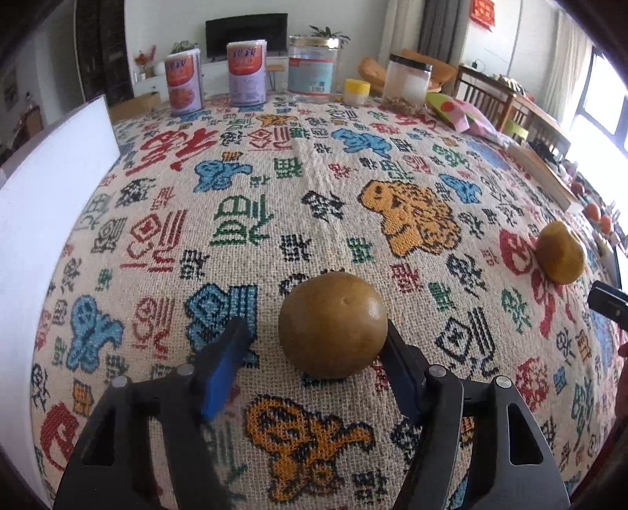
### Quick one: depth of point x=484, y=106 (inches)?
Roughly 53.7 inches.

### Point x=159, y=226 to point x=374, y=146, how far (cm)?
~24.6 centimeters

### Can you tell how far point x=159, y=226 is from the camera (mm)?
I'd estimate 164 millimeters.

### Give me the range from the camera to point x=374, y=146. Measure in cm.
Roughly 26.3 centimeters from the viewpoint.

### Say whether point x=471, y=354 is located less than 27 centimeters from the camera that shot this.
yep

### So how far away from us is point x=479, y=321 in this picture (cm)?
I'd say 13.2 centimeters.

